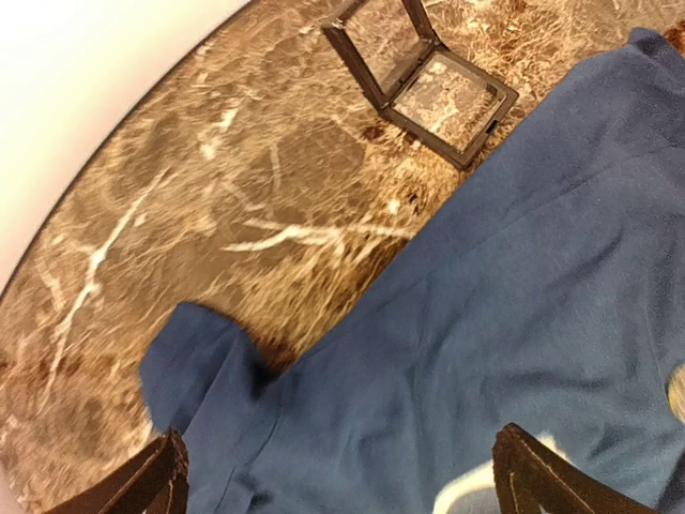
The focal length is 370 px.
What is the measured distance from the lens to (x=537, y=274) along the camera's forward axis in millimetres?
193

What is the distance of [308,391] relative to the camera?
0.196 m

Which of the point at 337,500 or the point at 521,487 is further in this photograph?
the point at 337,500

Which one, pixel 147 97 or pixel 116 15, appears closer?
pixel 116 15

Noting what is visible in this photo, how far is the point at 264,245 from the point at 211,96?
5.29 inches

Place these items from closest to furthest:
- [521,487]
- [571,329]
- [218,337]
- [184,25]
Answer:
[521,487] → [571,329] → [218,337] → [184,25]

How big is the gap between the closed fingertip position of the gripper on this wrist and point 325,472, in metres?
0.123

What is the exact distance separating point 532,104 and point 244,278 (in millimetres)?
228

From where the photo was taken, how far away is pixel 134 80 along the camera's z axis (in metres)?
0.289

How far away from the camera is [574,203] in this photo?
18.5 cm

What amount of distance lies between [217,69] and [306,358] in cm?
23.6

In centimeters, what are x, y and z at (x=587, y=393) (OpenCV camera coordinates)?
(14.7, 7.8, 16.7)

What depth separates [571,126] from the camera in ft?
0.616

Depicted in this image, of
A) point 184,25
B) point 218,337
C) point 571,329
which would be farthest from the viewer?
point 184,25

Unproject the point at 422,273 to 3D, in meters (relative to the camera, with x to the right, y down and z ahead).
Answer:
(0.050, 0.009, 0.203)

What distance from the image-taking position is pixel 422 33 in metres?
0.210

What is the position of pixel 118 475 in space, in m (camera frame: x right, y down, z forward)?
(-0.049, 0.049, 0.063)

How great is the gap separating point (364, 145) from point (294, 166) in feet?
0.158

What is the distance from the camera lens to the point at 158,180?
0.864 feet

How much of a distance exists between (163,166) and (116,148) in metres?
0.068

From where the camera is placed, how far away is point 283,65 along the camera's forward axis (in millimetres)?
253

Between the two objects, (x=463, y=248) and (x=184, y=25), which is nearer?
(x=463, y=248)

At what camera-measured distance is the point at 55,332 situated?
274mm

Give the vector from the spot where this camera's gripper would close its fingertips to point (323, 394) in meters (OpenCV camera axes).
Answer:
(-0.008, 0.021, 0.102)

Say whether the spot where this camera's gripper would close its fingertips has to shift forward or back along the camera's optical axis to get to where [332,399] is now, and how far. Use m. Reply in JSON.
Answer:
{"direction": "forward", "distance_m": 0.101}

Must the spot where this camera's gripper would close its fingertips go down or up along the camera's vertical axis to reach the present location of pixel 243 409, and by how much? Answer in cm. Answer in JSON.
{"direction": "down", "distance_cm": 2.9}

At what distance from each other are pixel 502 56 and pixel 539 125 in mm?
67
